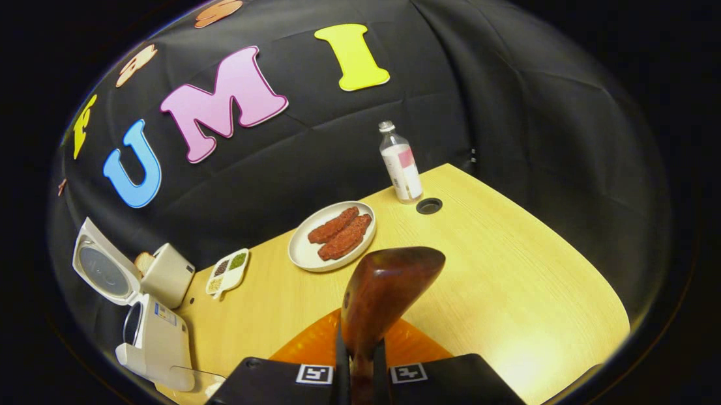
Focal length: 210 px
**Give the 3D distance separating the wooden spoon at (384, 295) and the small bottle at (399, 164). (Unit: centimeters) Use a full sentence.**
The estimated distance from the small bottle at (399, 164) to the wooden spoon at (384, 295) is 35.7 centimeters.

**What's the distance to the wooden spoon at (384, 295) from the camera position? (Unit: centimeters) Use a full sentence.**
Measured from the camera, the wooden spoon at (384, 295) is 6.9 centimeters away.

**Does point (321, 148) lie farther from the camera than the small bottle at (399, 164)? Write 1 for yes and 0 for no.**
1

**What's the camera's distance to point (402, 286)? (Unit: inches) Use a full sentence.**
Point (402, 286) appears at a camera distance of 2.7 inches.

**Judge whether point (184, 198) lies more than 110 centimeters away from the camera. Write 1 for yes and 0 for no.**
0

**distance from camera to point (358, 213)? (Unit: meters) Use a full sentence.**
Relative to the camera, point (358, 213) sits at a depth of 0.473 meters.

